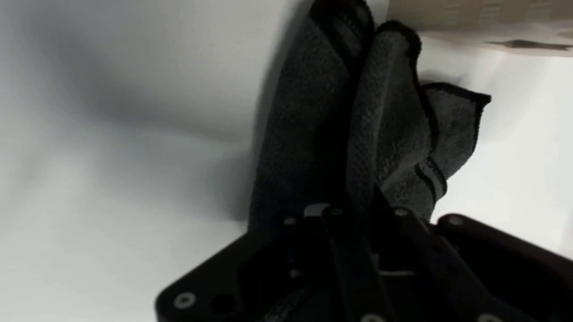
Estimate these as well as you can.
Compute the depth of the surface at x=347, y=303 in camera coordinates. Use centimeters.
7.4 centimeters, roughly.
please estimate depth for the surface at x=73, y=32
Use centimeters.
It's 12.8 centimeters away.
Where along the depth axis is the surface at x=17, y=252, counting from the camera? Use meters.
Looks like 0.145 meters.
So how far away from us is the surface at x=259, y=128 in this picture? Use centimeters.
17.5 centimeters, roughly.
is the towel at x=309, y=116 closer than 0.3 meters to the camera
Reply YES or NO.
YES
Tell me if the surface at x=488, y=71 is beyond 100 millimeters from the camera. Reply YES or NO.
YES
